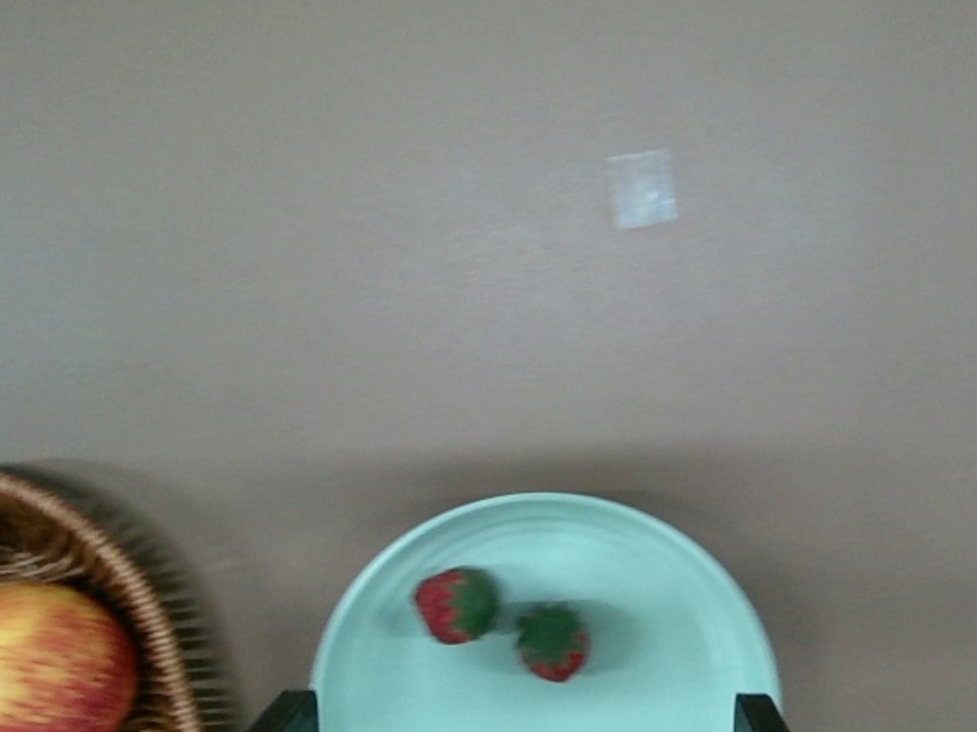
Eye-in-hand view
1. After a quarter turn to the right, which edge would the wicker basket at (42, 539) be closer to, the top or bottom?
top
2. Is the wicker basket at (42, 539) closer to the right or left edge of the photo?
left
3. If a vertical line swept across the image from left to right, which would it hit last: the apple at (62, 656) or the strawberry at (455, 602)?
the strawberry
